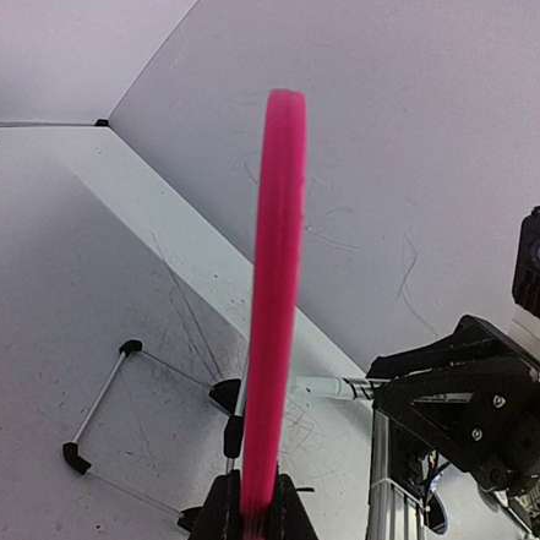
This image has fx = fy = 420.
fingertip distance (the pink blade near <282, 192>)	7.3cm
